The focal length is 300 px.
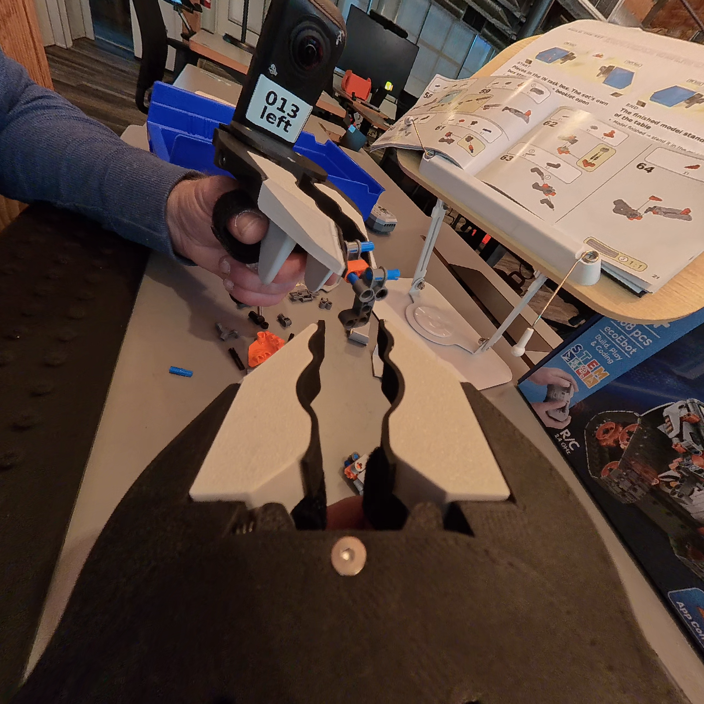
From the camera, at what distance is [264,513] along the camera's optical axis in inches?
2.30

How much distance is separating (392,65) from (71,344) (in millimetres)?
6511

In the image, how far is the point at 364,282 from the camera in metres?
0.134

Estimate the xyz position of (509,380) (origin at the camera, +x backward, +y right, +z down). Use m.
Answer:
(-0.395, 0.211, 0.039)

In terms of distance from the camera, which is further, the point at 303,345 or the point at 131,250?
the point at 131,250

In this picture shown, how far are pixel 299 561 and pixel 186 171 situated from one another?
30.2 cm

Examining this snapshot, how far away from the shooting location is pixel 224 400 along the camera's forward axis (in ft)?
0.283

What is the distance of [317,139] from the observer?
113.5cm

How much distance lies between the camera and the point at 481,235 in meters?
2.574

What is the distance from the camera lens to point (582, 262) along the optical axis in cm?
23.5

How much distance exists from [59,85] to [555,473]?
4294mm

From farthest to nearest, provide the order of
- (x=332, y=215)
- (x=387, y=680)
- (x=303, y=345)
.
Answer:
(x=332, y=215)
(x=303, y=345)
(x=387, y=680)

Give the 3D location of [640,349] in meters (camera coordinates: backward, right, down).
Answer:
(-0.283, 0.276, -0.003)

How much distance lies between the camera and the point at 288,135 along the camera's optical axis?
0.227 meters

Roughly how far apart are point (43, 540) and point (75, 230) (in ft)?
0.864

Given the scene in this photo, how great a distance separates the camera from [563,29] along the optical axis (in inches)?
13.56

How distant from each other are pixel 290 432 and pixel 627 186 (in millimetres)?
350

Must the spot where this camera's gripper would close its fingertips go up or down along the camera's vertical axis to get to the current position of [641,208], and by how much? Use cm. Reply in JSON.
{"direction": "up", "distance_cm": 10.5}

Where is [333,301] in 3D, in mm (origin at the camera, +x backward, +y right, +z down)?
(-382, -24, -65)

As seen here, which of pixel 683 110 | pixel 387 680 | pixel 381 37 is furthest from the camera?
pixel 381 37

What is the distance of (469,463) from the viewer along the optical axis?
0.069 metres

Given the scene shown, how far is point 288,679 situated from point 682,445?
1.175 feet

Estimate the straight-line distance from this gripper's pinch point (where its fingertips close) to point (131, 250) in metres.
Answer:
0.263

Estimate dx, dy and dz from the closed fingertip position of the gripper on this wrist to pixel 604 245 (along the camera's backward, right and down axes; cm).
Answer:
(-9.0, 20.7, -7.3)

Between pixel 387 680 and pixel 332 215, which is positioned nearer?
pixel 387 680

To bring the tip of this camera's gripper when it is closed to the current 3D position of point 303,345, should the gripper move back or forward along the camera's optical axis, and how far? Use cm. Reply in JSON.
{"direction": "back", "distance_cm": 4.1}

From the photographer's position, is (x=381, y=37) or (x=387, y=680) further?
(x=381, y=37)
